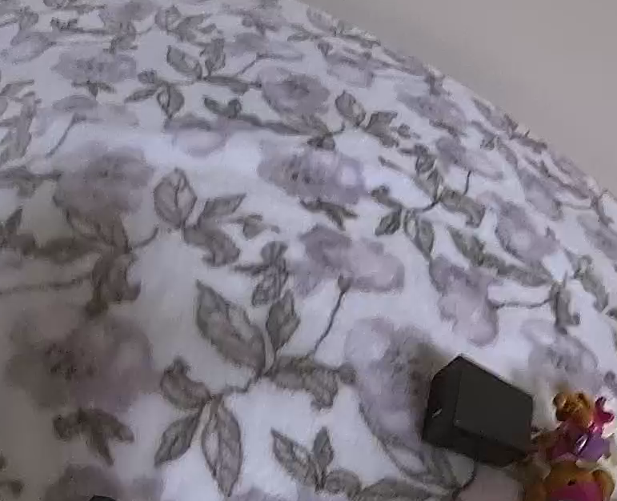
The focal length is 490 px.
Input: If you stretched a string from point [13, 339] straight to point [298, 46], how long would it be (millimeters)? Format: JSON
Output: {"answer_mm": 376}
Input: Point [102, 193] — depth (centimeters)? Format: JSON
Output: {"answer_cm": 27.2}
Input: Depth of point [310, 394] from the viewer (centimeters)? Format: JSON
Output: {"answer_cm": 22.7}
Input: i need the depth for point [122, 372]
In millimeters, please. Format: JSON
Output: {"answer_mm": 207}
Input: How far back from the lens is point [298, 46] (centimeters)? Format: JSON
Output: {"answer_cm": 46.0}
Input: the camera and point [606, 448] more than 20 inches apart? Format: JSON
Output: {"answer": false}
